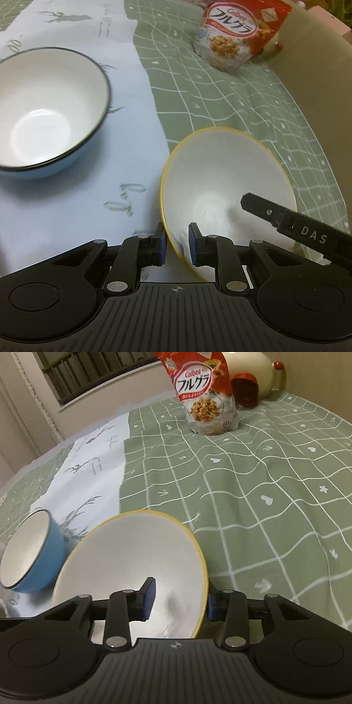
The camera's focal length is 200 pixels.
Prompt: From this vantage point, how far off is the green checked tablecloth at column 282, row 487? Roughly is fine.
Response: 229 millimeters.

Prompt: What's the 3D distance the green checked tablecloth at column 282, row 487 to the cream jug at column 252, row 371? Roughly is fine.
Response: 414 millimeters.

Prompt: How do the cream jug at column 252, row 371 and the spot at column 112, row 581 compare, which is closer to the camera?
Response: The spot at column 112, row 581.

